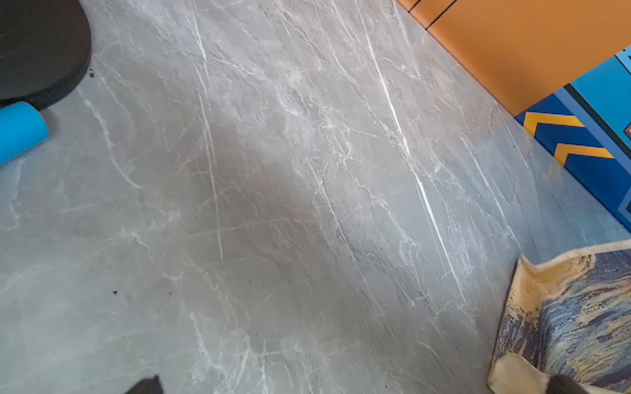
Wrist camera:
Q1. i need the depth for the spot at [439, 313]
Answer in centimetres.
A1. 35.1

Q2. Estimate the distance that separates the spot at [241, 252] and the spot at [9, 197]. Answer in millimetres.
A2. 127

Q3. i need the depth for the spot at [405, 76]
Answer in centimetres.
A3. 45.6

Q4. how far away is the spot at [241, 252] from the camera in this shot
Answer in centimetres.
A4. 27.8

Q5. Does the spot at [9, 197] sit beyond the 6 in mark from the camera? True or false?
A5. true

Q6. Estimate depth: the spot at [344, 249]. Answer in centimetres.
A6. 32.2

